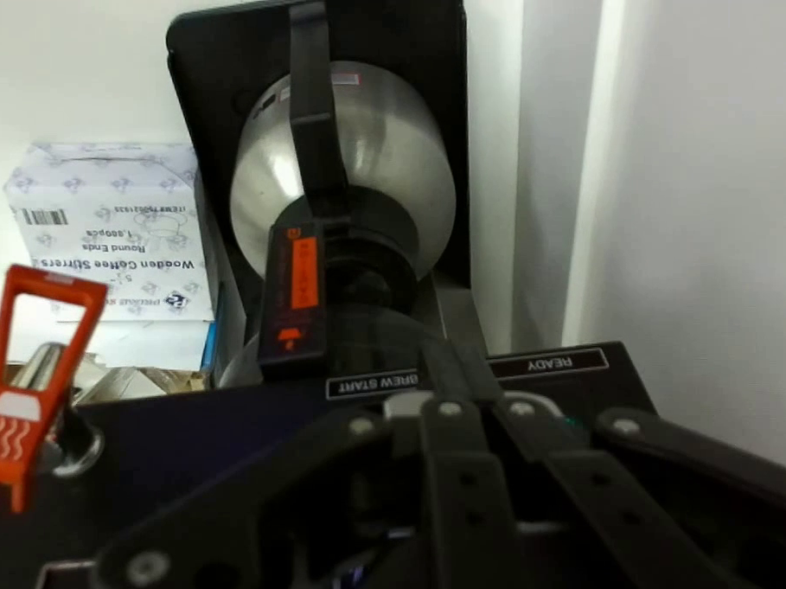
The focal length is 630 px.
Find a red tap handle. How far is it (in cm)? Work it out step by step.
Pixel: (17, 409)
Edge pixels: (10, 488), (58, 274)
Apparent span = √((58 − 10)² + (488 − 274)²) = 219 px
Real span ≈ 5.9 cm
Distance from the camera = focal length × real span ÷ apparent span = 630 × 5.9 ÷ 219 = 17.0 cm
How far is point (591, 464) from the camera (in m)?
0.102
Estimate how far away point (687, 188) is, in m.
0.298
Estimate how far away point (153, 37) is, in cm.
47.2
